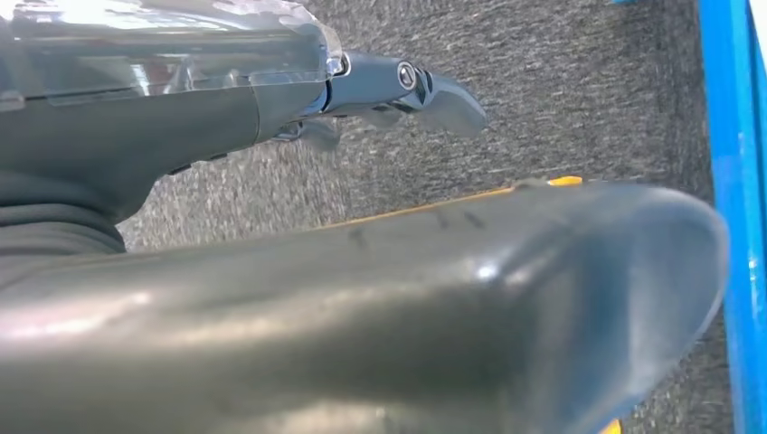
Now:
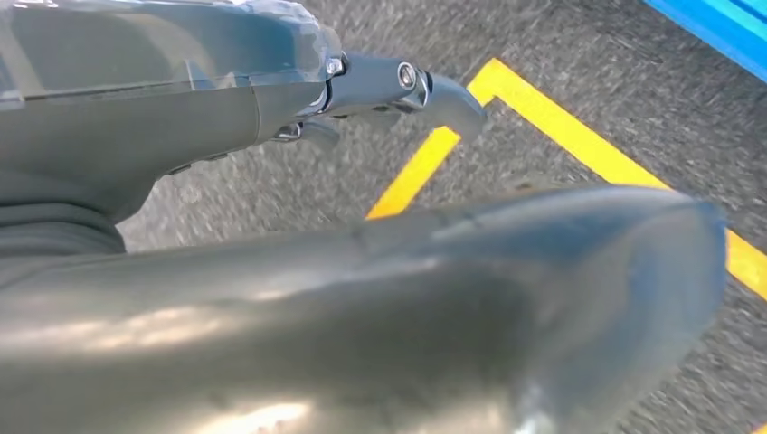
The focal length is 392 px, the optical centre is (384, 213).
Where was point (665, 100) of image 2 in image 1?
out of view
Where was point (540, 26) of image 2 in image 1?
out of view
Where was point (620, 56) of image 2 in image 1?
out of view
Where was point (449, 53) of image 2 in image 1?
[366, 16]
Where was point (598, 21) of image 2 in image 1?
out of view
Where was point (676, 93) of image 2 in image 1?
out of view
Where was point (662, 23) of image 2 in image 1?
out of view
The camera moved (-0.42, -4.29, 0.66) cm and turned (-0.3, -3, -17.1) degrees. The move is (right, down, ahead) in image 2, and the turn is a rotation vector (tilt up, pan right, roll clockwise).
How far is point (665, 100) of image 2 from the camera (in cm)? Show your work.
Same point in image 1: out of view, so can't triangulate
Depth by eye ≈ 38.4 cm
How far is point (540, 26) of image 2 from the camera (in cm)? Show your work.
Same point in image 1: out of view, so can't triangulate
Depth by eye ≈ 41.6 cm
